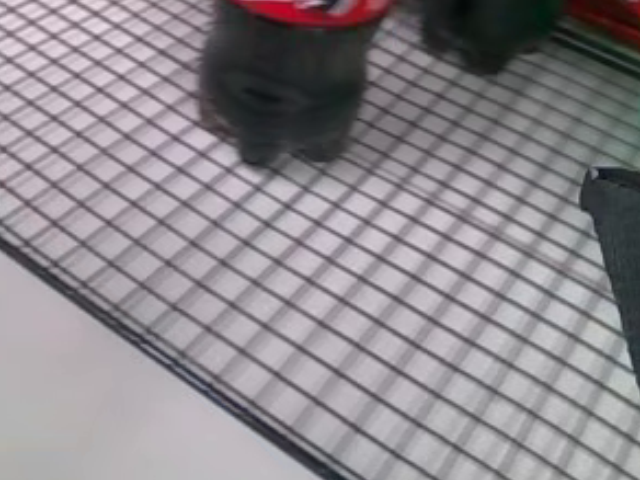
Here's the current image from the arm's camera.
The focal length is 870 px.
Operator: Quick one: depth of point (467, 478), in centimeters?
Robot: 25.0 centimeters
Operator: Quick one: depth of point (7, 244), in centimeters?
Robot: 26.6 centimeters
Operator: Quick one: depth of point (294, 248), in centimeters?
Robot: 29.7 centimeters
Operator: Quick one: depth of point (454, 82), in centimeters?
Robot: 38.4 centimeters
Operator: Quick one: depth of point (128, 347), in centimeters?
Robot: 25.4 centimeters
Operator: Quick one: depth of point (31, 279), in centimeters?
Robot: 26.1 centimeters
